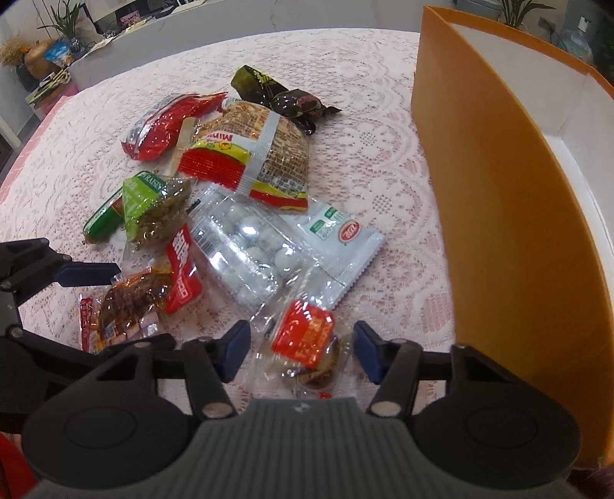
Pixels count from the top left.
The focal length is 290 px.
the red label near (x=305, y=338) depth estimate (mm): 119
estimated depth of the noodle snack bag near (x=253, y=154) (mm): 160
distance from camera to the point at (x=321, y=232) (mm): 184
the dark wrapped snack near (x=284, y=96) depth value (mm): 228
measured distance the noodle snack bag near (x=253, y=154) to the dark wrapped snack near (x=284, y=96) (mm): 109
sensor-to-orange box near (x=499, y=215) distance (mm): 106
